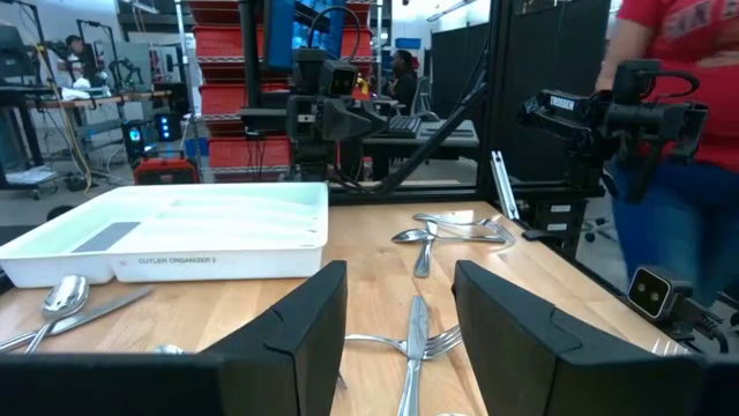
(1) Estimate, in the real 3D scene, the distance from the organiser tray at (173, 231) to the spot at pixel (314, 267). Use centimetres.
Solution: Approx. 22.7 cm.
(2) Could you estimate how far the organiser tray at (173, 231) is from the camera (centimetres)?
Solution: Approx. 53.7 cm.
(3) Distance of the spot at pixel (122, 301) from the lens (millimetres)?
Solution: Approx. 420 mm.
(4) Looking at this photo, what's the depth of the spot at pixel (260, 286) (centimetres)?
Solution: Approx. 45.8 cm.
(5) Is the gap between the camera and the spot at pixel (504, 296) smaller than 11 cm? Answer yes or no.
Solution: Yes.
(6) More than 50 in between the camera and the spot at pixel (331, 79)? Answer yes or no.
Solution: No.
